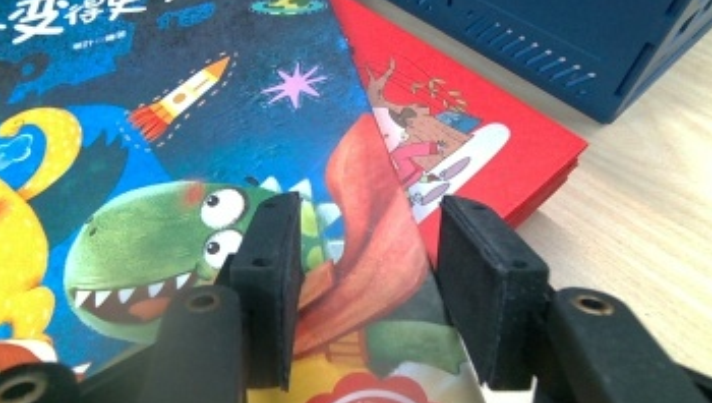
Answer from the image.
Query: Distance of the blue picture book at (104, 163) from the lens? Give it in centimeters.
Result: About 12.8 centimeters.
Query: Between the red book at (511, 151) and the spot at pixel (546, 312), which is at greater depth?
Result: The red book at (511, 151) is the more distant one.
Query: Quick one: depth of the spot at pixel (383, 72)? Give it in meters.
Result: 0.165 meters, roughly.
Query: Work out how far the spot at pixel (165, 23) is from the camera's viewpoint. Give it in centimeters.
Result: Its depth is about 17.5 centimeters.
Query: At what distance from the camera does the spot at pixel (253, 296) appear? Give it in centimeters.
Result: Roughly 7.0 centimeters from the viewpoint.
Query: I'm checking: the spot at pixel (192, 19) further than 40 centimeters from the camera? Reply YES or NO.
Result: NO
